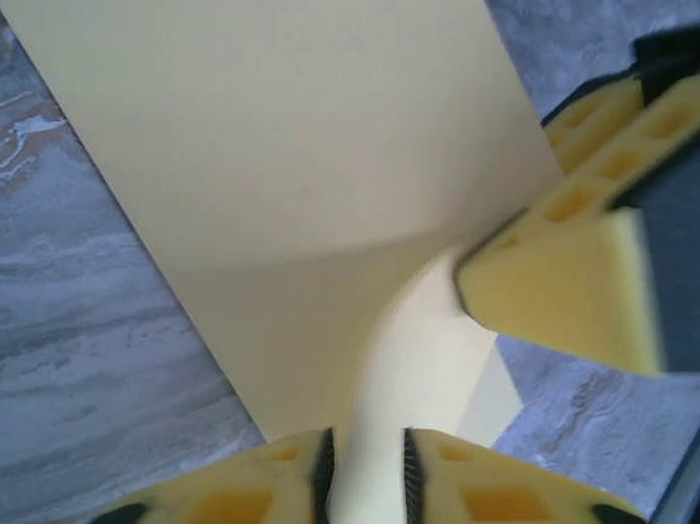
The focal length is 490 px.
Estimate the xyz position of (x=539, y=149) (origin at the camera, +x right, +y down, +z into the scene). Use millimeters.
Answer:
(47, -28, 122)

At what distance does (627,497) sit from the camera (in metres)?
0.23

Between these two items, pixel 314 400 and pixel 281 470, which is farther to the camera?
pixel 314 400

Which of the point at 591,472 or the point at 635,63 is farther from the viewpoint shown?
the point at 591,472

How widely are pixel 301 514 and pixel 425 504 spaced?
18mm

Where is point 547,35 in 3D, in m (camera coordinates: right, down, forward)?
(0.093, -0.107, 0.230)

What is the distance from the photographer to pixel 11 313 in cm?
10.5

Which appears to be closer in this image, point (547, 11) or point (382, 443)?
point (382, 443)

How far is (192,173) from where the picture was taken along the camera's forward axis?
0.12 meters

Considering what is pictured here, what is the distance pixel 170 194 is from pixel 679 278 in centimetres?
11.1

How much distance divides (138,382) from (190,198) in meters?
0.05

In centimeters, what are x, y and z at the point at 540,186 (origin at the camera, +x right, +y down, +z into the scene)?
(4.8, -1.9, 12.2)

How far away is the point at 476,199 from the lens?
12.5cm

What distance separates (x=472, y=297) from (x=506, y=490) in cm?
5.4

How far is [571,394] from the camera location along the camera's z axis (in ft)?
0.70

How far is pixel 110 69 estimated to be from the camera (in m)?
0.12

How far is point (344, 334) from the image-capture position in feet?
0.44

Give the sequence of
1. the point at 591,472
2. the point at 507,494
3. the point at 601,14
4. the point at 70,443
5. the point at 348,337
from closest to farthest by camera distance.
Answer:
the point at 507,494 < the point at 70,443 < the point at 348,337 < the point at 591,472 < the point at 601,14

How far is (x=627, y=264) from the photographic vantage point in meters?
0.08

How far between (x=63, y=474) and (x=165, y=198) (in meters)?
0.07

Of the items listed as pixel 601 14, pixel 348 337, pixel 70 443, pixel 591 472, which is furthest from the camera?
pixel 601 14

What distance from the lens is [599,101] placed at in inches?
4.84

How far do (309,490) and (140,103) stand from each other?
99 millimetres
